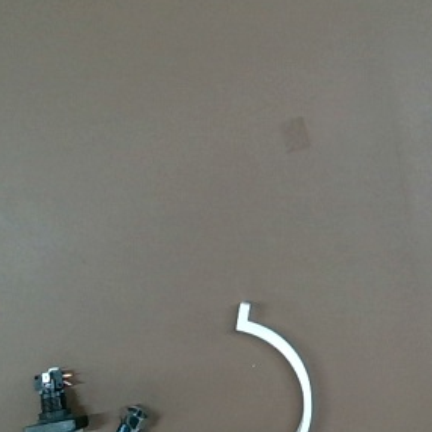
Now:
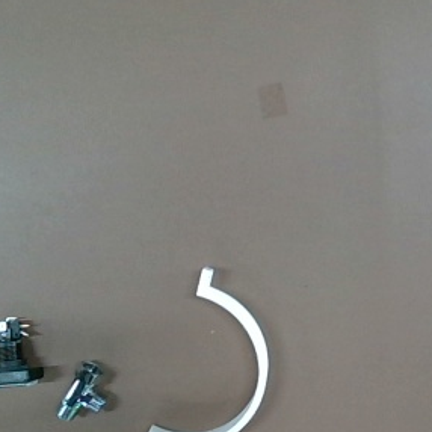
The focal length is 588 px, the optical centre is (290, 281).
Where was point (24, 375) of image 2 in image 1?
[70, 424]
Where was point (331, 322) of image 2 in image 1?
[370, 346]
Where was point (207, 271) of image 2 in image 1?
[244, 305]
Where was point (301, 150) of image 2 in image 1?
[326, 180]
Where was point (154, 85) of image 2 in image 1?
[180, 130]
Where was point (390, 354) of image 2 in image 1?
[431, 373]
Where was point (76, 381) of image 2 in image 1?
[121, 426]
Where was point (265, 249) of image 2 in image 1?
[299, 280]
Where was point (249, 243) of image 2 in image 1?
[284, 275]
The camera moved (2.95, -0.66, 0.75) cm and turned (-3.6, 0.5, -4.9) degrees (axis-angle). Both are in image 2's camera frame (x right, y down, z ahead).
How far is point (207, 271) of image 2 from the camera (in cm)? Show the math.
In image 1: (244, 305)
Lens distortion: small
With the camera's turn undone = (244, 305) rotated by (3.6, -0.5, 4.9) degrees = (239, 264)
Disparity in x = 239 - 207 = 32 px
Pixels from centre = 239 - 290 = -51 px
Depth = (focal length * move right - pixels from centre * move ahead) / disparity = (588 * 2.95 - (-51) * 0.75) / 32 = (1734.6 - (-38.25)) / 32 = 1772.85 / 32 = 55.4 cm
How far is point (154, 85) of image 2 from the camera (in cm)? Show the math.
In image 1: (180, 130)
Lens distortion: small
With the camera's turn undone = (180, 130) rotated by (3.6, -0.5, 4.9) degrees = (188, 80)
Disparity in x = 188 - 154 = 34 px
Pixels from centre = 188 - 290 = -102 px
Depth = (focal length * move right - pixels from centre * move ahead) / disparity = (588 * 2.95 - (-102) * 0.75) / 34 = (1734.6 - (-76.5)) / 34 = 1811.1 / 34 = 53.3 cm
